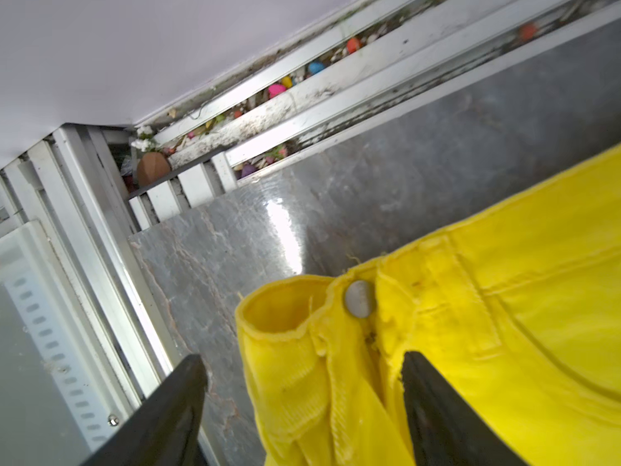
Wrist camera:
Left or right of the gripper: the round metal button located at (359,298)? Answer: right
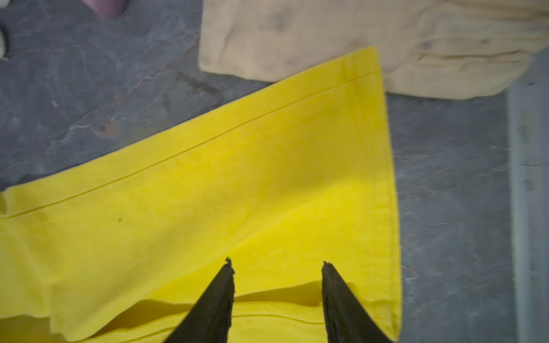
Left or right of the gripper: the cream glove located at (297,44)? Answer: right
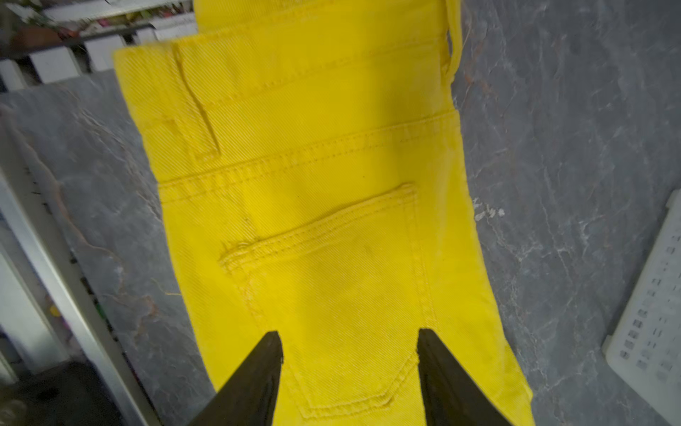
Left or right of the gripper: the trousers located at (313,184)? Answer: left
